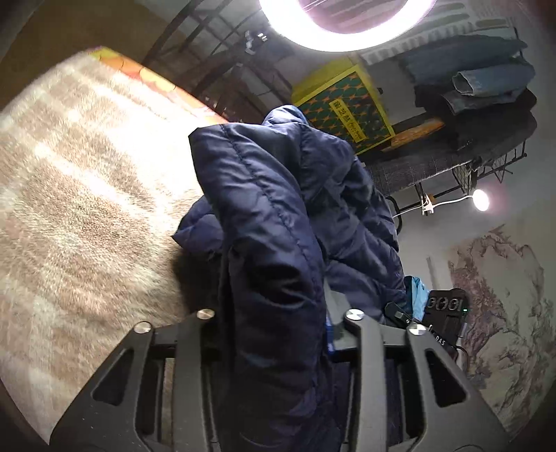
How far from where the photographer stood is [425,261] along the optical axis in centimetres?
126.3

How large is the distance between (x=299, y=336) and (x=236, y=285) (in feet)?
0.106

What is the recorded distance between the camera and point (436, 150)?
644 mm

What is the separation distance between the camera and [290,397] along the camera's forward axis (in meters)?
0.067

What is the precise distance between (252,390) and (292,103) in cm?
75.6

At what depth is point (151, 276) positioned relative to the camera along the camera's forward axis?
10.7 cm

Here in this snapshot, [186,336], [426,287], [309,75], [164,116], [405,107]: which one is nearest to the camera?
[186,336]

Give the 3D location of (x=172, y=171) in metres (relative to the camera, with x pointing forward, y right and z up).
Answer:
(0.144, -0.079, 0.037)

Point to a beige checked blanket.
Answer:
(76, 181)

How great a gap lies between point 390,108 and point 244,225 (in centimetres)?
104.9

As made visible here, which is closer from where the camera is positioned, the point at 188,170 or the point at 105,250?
the point at 105,250

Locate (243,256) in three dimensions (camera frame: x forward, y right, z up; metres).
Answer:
(0.081, -0.013, -0.014)

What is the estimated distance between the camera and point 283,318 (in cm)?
7.4

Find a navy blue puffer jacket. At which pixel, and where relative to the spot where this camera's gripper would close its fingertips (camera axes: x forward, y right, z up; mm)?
(271,216), offset (-42, -2, 37)

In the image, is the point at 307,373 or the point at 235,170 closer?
the point at 307,373

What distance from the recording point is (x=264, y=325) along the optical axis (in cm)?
7.5

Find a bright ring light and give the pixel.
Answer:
(333, 21)

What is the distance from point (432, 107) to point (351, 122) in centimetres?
40.4

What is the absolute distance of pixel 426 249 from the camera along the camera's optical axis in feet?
4.251

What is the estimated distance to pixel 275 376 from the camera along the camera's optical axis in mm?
69
